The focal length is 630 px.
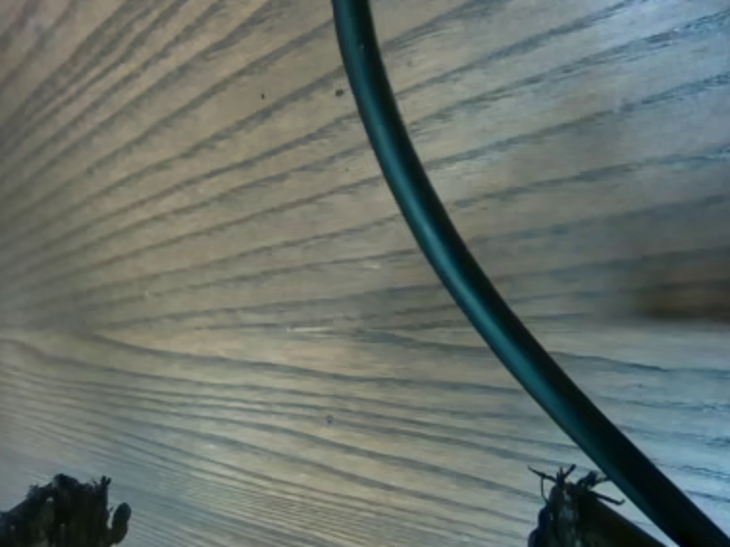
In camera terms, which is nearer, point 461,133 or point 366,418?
point 461,133

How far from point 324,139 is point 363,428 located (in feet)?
0.253

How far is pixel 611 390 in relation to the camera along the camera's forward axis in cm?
12.5

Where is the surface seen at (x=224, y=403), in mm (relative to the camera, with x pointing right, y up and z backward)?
(-46, -42, -200)

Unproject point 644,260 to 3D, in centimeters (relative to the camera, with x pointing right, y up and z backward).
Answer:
(4.9, 0.2, -11.4)

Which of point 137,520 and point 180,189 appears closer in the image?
point 180,189

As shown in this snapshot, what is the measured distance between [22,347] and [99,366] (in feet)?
0.205

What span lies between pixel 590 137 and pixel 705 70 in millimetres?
20

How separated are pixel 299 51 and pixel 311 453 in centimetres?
11.2

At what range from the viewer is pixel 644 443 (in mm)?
125

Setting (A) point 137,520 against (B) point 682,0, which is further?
(A) point 137,520

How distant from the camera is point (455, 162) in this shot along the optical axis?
0.417ft

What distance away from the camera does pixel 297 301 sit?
0.543ft

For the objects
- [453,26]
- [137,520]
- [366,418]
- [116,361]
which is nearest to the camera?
[453,26]

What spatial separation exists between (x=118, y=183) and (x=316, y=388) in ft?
0.294

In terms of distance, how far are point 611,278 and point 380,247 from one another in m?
0.050

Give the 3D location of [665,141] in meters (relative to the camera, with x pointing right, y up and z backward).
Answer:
(0.049, 0.022, -0.105)

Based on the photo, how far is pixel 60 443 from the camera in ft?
0.936

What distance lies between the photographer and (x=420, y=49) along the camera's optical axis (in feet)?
0.404

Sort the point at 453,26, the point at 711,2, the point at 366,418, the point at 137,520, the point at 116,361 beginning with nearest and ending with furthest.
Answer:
the point at 711,2
the point at 453,26
the point at 366,418
the point at 116,361
the point at 137,520

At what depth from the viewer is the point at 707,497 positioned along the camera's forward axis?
12.2 centimetres

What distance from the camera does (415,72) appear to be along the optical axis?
125 millimetres

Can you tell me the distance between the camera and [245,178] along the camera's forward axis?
16.1cm
